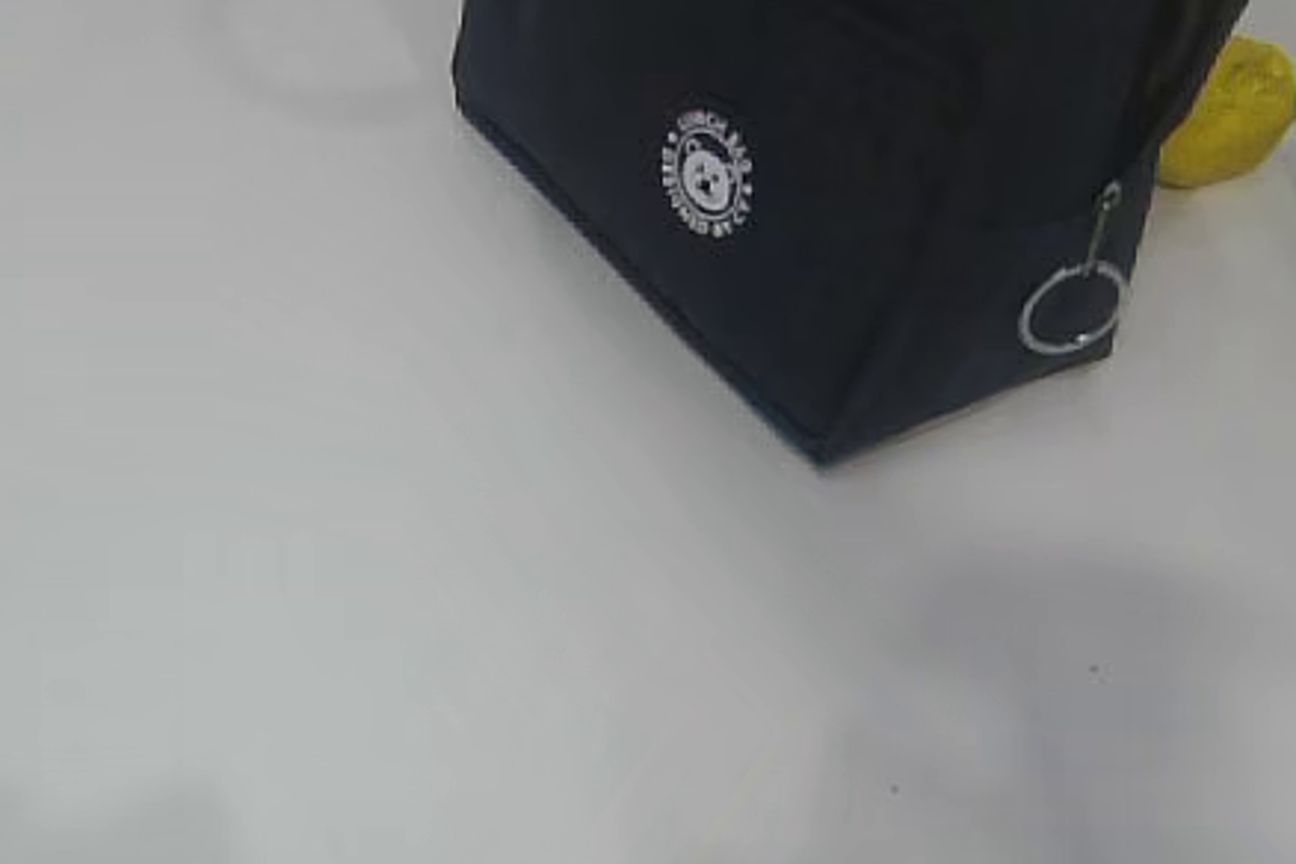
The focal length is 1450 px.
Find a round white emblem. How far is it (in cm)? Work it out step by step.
Pixel: (705, 167)
Endpoints: (705, 110), (705, 235)
Apparent size = 235 − 110 = 125 px
Real size ≈ 3.3 cm
Depth = focal length × real size ÷ apparent size = 1450 × 3.3 ÷ 125 = 38.3 cm
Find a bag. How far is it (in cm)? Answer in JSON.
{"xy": [871, 181], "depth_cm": 35.5}
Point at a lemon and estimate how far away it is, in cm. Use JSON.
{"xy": [1247, 108], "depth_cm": 49.4}
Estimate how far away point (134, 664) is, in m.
0.360
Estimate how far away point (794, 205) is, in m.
0.375
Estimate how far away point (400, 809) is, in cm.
34.0
